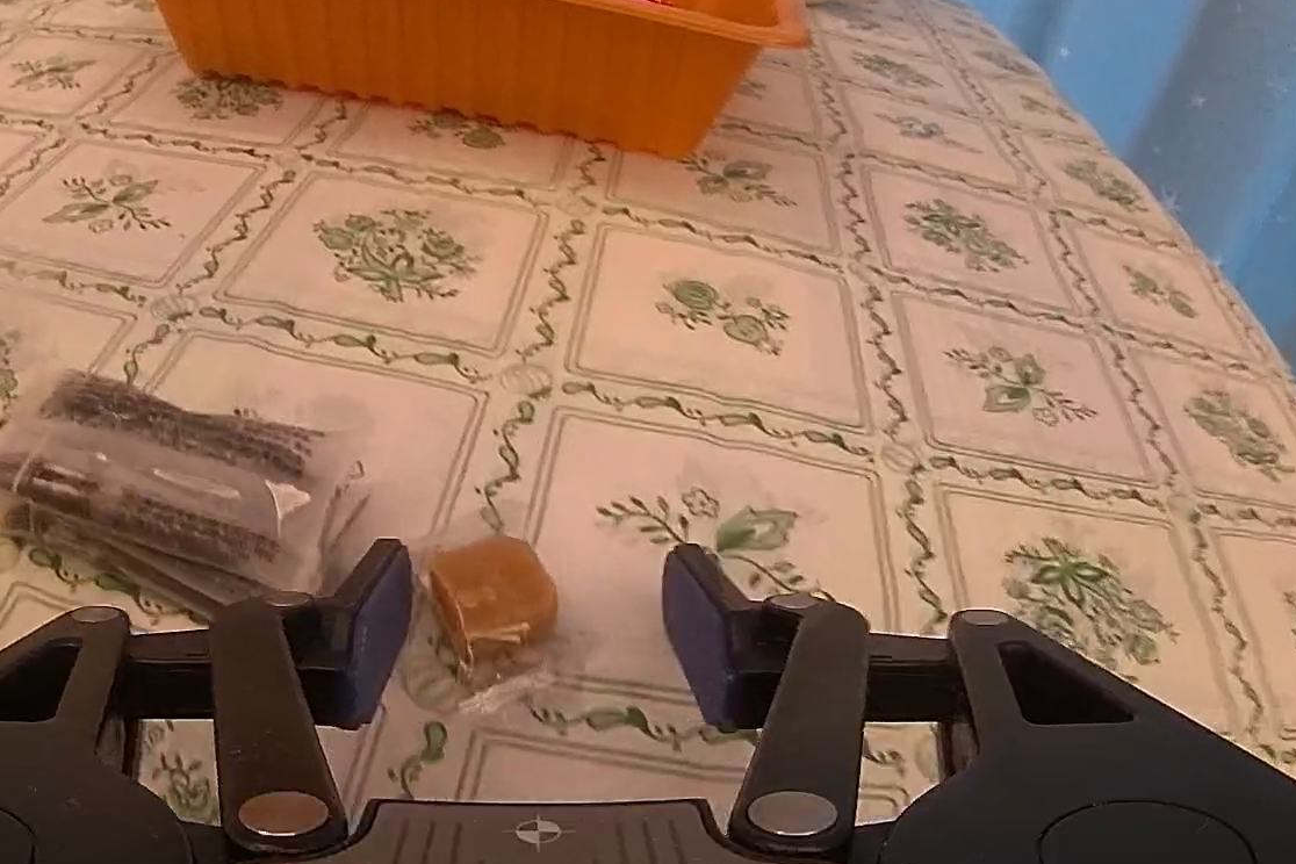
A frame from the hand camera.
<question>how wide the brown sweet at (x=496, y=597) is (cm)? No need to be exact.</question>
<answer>2</answer>
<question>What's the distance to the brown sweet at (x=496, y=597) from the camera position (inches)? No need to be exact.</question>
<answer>6</answer>
